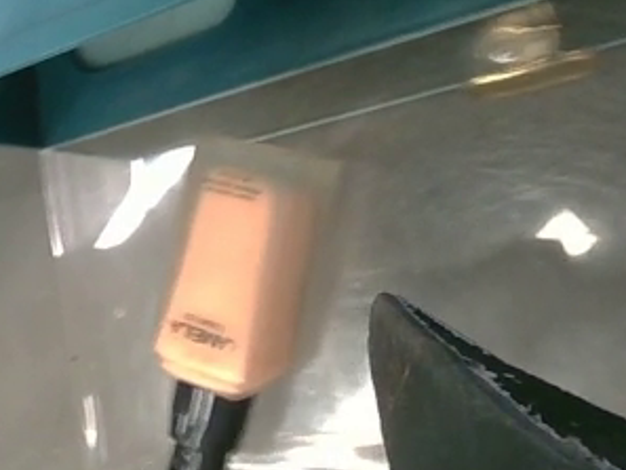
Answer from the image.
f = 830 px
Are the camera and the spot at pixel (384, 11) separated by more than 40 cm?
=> No.
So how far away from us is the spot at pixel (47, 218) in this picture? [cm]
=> Somewhere near 39 cm.
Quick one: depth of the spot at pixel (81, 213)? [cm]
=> I'd say 38 cm.
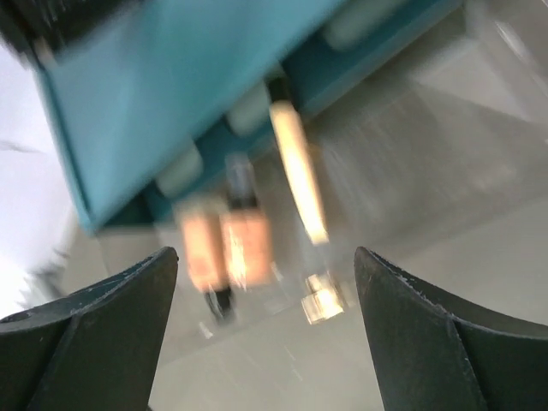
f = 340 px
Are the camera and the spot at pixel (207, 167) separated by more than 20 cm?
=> Yes.
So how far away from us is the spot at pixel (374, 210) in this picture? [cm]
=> Somewhere near 32 cm.
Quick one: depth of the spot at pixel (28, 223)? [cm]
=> I'd say 64 cm.
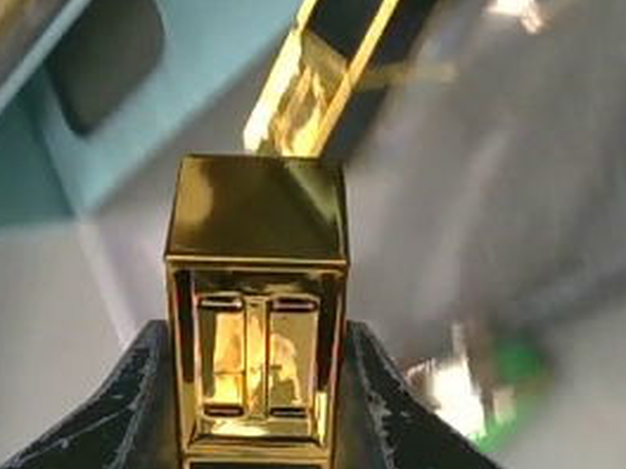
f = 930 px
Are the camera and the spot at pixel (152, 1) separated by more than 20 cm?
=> Yes.
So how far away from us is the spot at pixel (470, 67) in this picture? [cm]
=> Somewhere near 23 cm.
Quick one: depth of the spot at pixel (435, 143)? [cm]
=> I'd say 24 cm.
